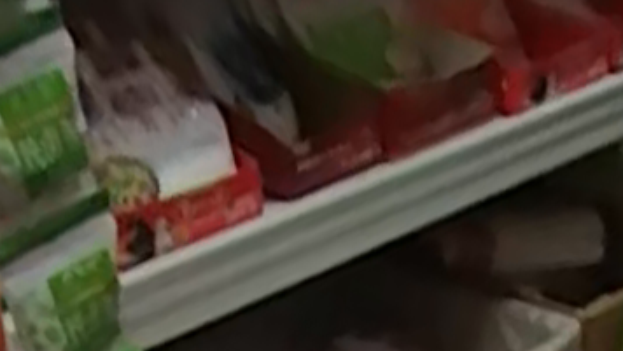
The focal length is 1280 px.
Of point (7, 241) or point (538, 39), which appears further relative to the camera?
point (538, 39)

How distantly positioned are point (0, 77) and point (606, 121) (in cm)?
69.5

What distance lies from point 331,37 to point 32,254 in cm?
42.2

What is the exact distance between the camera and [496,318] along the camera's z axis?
4.246 ft

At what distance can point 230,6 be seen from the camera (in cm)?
114.7

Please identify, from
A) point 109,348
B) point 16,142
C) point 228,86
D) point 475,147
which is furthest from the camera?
point 475,147

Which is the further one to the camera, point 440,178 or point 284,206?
point 440,178

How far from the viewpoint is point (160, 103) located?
100.8 cm

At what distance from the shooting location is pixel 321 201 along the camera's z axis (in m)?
1.129

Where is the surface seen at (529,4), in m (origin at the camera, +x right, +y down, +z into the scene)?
(0.218, -0.171, 1.283)

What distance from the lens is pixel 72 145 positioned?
0.774m

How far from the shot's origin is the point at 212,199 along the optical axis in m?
0.975

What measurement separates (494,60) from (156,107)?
0.339m

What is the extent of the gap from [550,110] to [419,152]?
13.2 cm

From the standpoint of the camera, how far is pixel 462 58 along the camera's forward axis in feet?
4.129

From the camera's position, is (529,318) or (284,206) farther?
(529,318)

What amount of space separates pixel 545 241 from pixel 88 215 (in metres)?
0.821

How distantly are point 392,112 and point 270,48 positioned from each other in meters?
0.124

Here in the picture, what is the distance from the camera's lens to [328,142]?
1.079 m

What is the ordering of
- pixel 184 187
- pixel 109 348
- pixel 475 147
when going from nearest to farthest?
pixel 109 348 → pixel 184 187 → pixel 475 147

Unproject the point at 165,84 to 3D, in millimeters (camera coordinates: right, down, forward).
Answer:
(-116, -72, 1019)

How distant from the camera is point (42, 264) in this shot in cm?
80.0

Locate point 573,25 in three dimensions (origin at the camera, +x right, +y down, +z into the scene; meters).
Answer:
(0.264, -0.152, 1.294)
